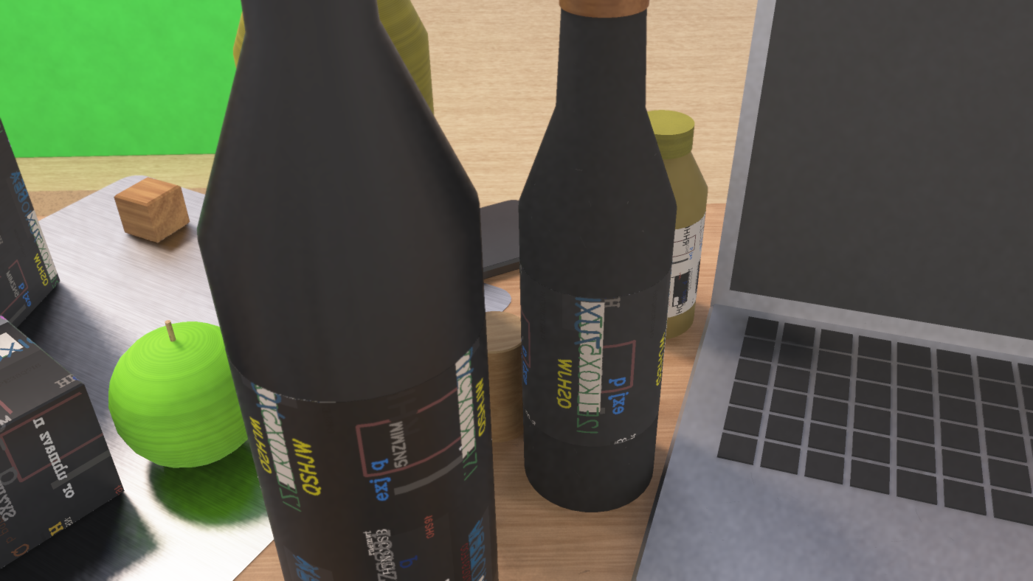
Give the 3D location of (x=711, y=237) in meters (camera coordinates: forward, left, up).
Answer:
(0.589, -0.126, 0.034)

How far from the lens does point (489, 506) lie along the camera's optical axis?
0.992 ft

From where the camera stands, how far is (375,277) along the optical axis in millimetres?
220

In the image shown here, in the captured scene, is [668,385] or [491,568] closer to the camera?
[491,568]

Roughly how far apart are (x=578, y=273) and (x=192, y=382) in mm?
179

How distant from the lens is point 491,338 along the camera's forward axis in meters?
0.41

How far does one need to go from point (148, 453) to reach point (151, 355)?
0.141 ft

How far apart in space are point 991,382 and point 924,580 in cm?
13.7

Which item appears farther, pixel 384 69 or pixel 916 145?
pixel 916 145

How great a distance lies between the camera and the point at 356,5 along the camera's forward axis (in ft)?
0.68

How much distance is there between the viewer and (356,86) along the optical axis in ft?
0.70

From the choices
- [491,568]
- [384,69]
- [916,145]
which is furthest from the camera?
[916,145]

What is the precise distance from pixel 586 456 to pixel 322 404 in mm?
168

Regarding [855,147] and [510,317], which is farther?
[855,147]

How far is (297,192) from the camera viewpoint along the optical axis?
0.21 meters

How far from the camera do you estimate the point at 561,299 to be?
340 mm

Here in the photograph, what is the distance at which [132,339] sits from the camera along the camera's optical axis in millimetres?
511

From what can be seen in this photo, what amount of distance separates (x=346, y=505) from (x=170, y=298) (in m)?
0.33

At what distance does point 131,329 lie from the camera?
0.52 m

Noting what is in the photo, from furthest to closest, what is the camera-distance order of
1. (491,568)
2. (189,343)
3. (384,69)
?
(189,343) → (491,568) → (384,69)

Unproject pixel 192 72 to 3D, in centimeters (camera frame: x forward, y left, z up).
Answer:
(246.1, 87.4, 58.7)

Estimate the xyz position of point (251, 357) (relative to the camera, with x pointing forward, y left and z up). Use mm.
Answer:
(239, 69, -18)

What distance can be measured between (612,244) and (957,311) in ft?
0.80
